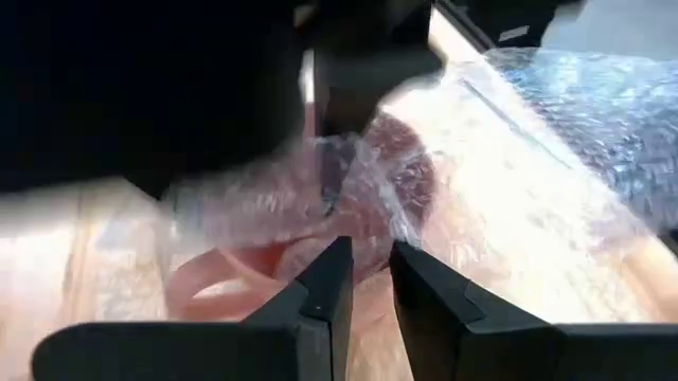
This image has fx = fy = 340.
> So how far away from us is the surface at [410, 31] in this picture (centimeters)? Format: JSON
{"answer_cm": 9.8}
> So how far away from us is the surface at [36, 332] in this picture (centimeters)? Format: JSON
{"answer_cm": 19.3}
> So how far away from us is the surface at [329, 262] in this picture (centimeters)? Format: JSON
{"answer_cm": 8.4}
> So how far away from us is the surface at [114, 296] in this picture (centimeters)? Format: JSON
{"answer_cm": 20.1}
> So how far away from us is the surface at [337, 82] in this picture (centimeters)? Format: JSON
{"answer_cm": 10.2}
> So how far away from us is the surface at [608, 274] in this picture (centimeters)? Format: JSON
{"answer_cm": 18.2}
